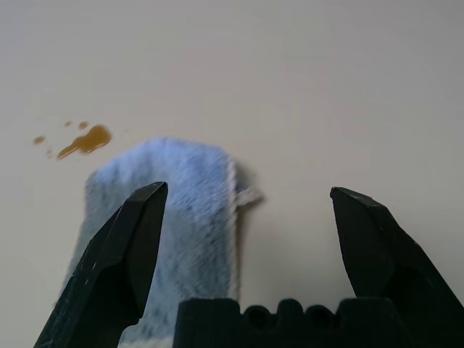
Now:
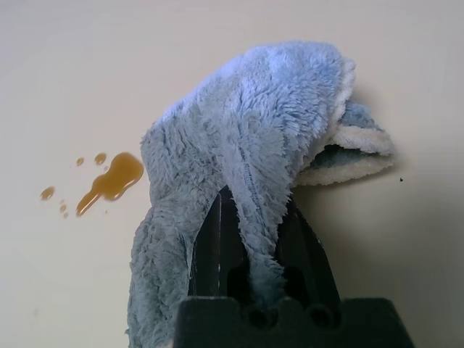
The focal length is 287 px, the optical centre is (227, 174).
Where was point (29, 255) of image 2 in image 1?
[18, 178]
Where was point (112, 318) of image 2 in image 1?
[69, 223]
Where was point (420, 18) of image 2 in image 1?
[307, 86]
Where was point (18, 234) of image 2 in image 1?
[11, 163]
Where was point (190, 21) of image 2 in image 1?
[170, 44]
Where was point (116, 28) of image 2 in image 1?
[116, 33]
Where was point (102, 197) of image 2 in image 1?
[78, 150]
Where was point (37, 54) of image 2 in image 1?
[49, 34]
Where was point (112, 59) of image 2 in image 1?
[108, 56]
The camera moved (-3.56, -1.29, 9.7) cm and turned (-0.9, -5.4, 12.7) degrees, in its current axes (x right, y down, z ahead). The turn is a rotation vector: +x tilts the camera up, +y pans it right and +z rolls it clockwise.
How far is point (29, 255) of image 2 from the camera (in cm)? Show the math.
Match in image 1: (18, 178)
Lens distortion: small
Corrected for the turn = (18, 178) rotated by (0.9, 5.4, -12.7) degrees = (62, 214)
Disparity in y = 214 - 255 = -41 px
Pixels from centre = 214 - 174 = 40 px
Depth = (focal length * move down - pixels from centre * move ahead) / disparity = (287 * (-1.29) - 40 * 9.7) / (-41) = (-370.23 - 388) / (-41) = -758.23 / (-41) = 18.5 cm
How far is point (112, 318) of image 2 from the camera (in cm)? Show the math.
Match in image 1: (69, 223)
Lens distortion: small
Corrected for the turn = (69, 223) rotated by (0.9, 5.4, -12.7) degrees = (116, 245)
Disparity in y = 245 - 318 = -73 px
Pixels from centre = 245 - 174 = 71 px
Depth = (focal length * move down - pixels from centre * move ahead) / disparity = (287 * (-1.29) - 71 * 9.7) / (-73) = (-370.23 - 688.7) / (-73) = -1058.93 / (-73) = 14.5 cm
